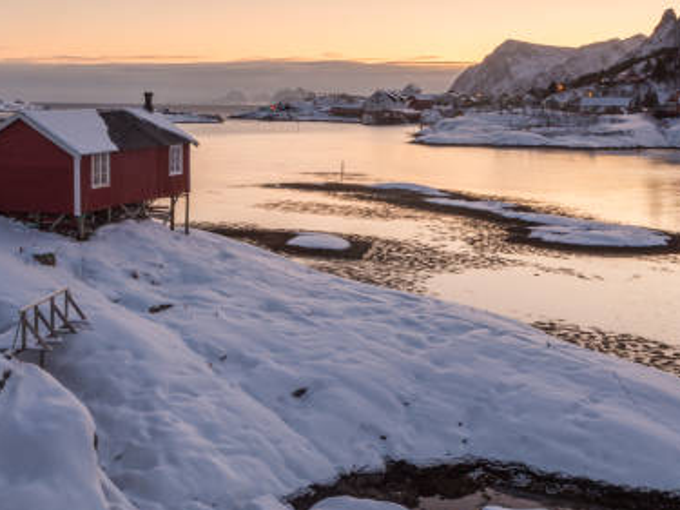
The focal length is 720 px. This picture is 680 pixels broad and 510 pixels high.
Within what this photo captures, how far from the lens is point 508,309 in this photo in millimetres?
26897

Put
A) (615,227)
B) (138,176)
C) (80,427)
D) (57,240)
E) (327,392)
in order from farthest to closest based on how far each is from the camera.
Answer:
1. (615,227)
2. (138,176)
3. (57,240)
4. (327,392)
5. (80,427)

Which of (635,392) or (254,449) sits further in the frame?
(635,392)

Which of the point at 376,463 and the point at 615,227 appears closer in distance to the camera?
the point at 376,463

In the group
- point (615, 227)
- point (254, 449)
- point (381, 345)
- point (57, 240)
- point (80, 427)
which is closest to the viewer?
point (80, 427)

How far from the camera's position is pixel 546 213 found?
51.8 m

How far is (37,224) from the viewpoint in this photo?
2604 centimetres

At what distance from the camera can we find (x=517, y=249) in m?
38.2

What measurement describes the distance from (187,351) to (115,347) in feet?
6.92

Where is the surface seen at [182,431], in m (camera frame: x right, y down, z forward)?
(-3.15, 3.50, 14.19)

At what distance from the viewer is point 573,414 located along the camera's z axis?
17000 millimetres

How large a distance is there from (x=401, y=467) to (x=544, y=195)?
51.4 meters

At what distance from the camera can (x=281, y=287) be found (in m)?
25.8

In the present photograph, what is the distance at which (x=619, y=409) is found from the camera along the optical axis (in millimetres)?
17389

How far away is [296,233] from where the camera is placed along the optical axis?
40.5 meters

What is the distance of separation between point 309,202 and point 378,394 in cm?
3752

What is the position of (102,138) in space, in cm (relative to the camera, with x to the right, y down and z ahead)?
(-923, -450, 2728)

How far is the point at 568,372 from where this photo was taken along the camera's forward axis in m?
19.2

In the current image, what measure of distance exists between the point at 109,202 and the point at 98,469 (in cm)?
1752

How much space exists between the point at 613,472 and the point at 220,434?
811 centimetres

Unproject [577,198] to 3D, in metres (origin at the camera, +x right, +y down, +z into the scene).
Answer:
(19.99, -4.76, 61.51)

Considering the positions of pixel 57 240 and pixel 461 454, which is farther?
pixel 57 240

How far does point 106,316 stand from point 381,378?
23.4ft
